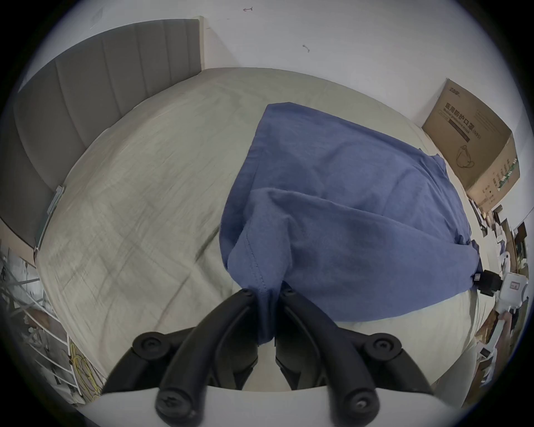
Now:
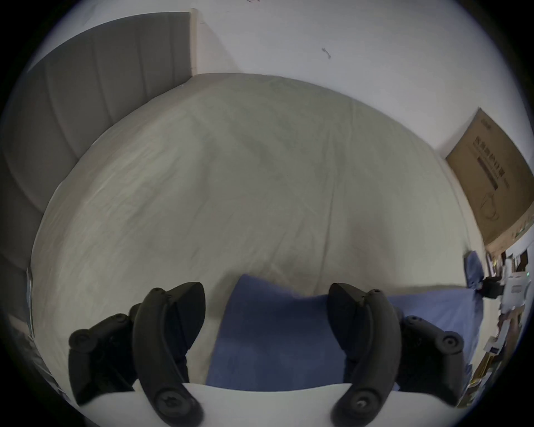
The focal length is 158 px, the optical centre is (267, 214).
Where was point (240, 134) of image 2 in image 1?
[251, 93]
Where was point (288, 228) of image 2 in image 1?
[277, 113]
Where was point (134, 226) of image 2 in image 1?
[201, 115]
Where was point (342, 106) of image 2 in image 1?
[317, 85]
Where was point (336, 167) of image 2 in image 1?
[303, 103]
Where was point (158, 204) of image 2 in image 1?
[214, 109]
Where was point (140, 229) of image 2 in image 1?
[206, 115]
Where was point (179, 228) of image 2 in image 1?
[228, 113]
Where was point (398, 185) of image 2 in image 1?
[346, 114]
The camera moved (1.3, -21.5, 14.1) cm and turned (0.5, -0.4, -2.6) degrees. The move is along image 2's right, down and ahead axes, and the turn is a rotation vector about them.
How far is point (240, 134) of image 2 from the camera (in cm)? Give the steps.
In image 1: (251, 93)
Lens distortion: too large to triangulate
Depth ≈ 21.4 cm
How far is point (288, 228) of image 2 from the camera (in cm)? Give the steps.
In image 1: (277, 113)
Lens distortion: too large to triangulate
Depth ≈ 14.2 cm
